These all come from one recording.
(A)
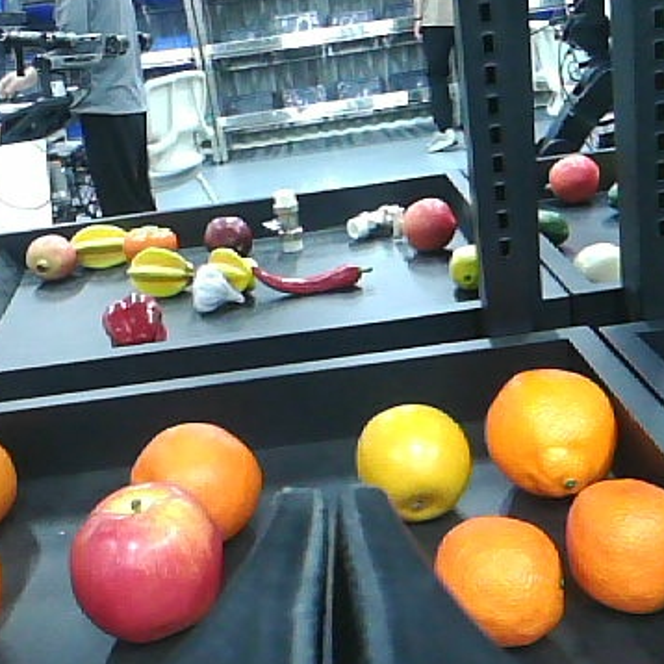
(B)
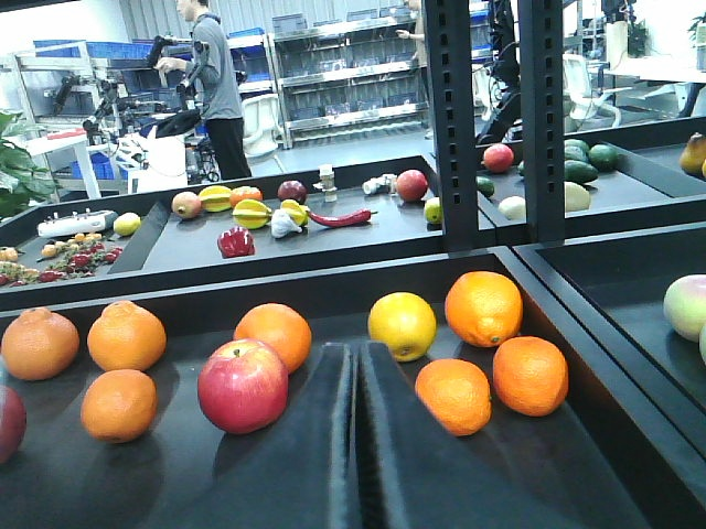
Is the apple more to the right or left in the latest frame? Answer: left
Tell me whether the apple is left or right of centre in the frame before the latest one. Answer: left
